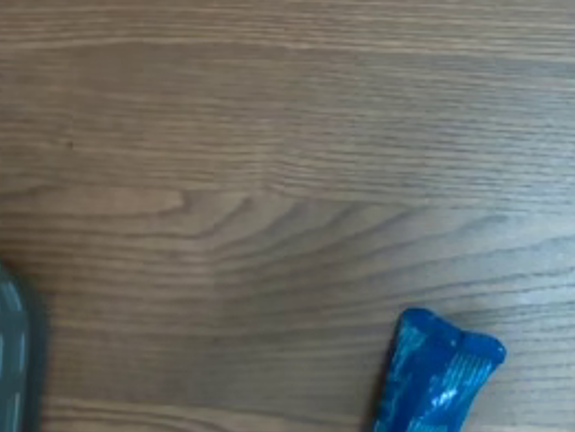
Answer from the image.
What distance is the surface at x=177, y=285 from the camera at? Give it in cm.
43.4 centimetres

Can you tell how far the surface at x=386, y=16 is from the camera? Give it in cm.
42.1 centimetres

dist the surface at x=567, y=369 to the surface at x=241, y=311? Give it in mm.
189 millimetres

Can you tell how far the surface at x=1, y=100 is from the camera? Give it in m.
0.467 metres

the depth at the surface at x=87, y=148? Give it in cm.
45.3 centimetres

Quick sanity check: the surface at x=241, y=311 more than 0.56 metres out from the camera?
Nope

